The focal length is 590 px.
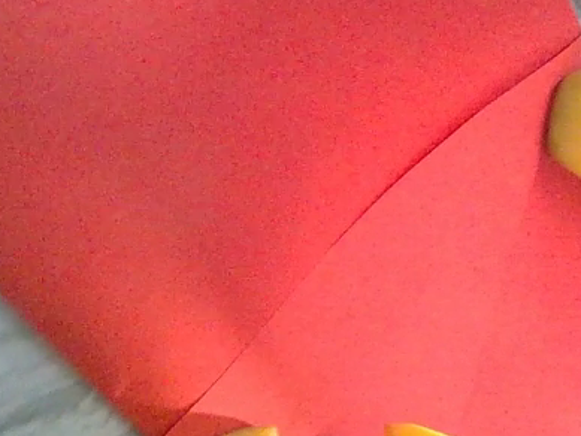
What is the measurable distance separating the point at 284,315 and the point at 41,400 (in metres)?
0.04

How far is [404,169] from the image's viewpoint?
98 millimetres

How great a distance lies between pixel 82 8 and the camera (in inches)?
2.49

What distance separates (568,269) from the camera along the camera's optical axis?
12.0cm

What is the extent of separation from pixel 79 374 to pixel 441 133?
69 millimetres

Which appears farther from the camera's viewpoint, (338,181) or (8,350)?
(338,181)

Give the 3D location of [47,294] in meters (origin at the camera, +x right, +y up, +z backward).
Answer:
(-0.028, -0.009, -0.068)

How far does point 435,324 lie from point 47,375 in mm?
67

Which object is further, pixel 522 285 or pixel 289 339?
pixel 522 285

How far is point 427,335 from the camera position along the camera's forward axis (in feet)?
0.35

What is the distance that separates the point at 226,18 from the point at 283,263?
3.5 centimetres

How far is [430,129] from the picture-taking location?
3.93 inches

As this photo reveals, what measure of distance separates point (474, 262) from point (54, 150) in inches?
3.00

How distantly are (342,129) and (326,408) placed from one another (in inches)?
1.80

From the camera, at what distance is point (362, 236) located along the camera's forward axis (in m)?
0.10

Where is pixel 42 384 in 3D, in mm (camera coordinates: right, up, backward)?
(-29, -20, -70)

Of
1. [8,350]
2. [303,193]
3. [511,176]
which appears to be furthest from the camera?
[511,176]

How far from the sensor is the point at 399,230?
9.9cm

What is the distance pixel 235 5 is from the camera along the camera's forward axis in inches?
2.91

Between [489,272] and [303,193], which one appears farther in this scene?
[489,272]

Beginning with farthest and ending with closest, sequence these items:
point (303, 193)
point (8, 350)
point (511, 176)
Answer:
1. point (511, 176)
2. point (303, 193)
3. point (8, 350)

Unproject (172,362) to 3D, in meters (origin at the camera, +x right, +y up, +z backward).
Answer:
(-0.016, -0.020, -0.080)

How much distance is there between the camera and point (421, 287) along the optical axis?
0.341 feet
